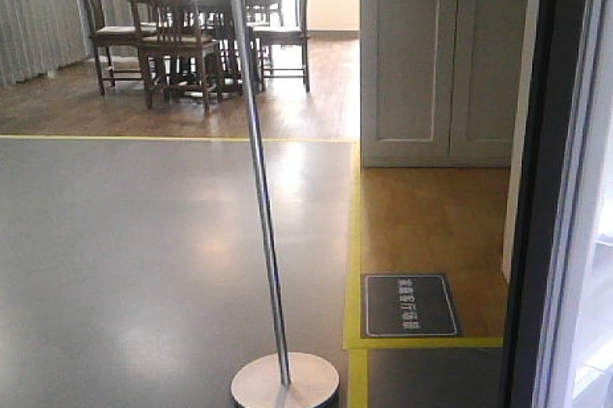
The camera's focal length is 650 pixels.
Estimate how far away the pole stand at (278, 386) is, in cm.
164.3
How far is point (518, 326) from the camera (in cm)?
92.7
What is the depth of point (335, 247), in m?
2.60
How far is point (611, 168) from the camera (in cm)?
86.8
